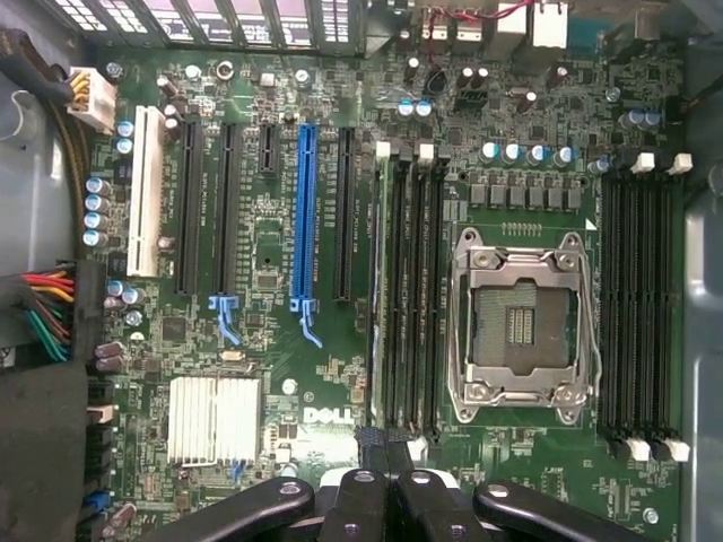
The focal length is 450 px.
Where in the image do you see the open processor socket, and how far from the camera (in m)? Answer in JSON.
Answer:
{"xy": [520, 321], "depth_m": 0.238}

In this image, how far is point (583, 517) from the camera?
0.275ft

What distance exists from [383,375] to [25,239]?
0.600ft

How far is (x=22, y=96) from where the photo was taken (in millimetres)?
192

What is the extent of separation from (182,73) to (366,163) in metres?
0.112

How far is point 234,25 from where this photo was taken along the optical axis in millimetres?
220

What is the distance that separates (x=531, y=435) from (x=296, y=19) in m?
0.245

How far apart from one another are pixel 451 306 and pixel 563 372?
6.9 cm

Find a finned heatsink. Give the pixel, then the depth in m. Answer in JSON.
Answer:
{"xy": [214, 421], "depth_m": 0.225}

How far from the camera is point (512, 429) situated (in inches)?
9.39

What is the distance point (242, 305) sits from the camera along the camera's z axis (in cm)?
23.7

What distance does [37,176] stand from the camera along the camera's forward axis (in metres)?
0.209

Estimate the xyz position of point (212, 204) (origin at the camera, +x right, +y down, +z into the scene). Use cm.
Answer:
(-7.9, -3.8, 23.8)

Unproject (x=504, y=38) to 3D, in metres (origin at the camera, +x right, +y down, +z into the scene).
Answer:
(0.073, -0.120, 0.223)

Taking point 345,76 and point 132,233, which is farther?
point 345,76

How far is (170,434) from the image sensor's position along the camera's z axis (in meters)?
0.223

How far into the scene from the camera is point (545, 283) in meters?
0.234
